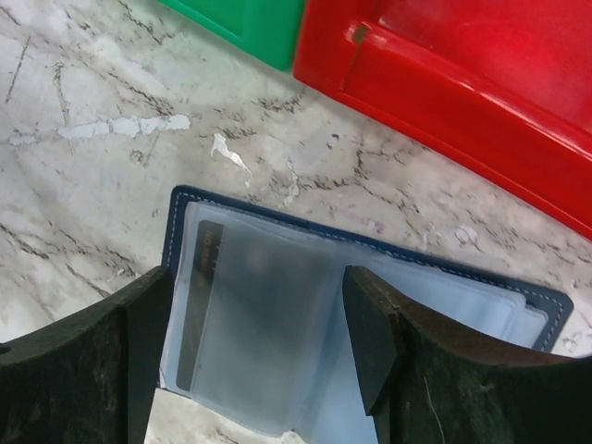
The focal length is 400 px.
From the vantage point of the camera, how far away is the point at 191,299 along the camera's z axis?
0.561ft

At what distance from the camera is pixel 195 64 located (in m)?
0.15

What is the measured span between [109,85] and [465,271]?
0.16m

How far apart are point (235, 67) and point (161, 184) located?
58mm

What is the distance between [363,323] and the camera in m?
0.12

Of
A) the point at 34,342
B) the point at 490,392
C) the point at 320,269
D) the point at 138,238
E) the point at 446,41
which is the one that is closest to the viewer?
the point at 490,392

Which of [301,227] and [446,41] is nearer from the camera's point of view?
[446,41]

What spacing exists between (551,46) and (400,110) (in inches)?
2.44

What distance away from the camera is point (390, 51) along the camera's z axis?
0.321 feet

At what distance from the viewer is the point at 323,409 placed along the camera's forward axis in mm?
175

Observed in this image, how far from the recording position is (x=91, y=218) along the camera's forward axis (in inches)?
7.12

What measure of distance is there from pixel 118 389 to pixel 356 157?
109mm

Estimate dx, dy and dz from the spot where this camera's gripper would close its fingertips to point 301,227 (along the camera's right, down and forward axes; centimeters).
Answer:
(1.6, -1.7, 1.4)

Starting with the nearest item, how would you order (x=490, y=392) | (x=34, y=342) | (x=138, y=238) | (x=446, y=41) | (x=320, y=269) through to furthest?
(x=490, y=392) → (x=34, y=342) → (x=446, y=41) → (x=320, y=269) → (x=138, y=238)

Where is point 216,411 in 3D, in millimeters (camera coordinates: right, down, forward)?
(-37, 88, 184)

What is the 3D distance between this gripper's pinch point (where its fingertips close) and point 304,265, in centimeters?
2.0

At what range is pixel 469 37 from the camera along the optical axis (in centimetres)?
13.3

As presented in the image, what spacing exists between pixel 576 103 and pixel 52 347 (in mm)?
162

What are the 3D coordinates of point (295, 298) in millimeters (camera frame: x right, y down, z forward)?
(0, 31, 162)

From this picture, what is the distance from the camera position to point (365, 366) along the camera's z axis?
11.9 cm

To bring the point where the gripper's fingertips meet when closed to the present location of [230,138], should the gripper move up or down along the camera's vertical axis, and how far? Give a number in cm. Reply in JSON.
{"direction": "up", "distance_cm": 5.3}

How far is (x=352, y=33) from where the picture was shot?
96 mm

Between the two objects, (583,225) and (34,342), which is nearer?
(34,342)

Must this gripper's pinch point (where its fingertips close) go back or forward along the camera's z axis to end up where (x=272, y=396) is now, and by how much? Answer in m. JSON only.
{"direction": "forward", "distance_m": 0.028}

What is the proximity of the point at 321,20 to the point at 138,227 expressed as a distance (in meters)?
0.12

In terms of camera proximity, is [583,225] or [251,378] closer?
[583,225]

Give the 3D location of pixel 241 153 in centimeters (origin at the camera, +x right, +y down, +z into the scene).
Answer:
(-2.2, -2.7, 15.9)
